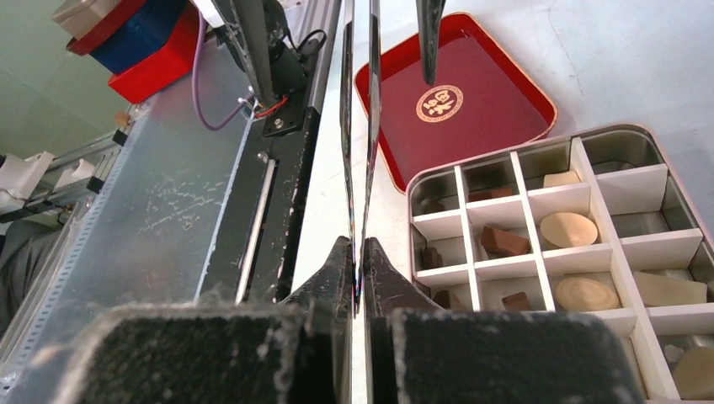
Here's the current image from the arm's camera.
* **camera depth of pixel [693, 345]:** 0.219 m.
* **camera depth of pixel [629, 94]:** 0.328 m.
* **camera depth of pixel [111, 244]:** 0.606 m.
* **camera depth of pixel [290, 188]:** 0.472 m.
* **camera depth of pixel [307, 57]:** 0.597 m.
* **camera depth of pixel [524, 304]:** 0.259 m.
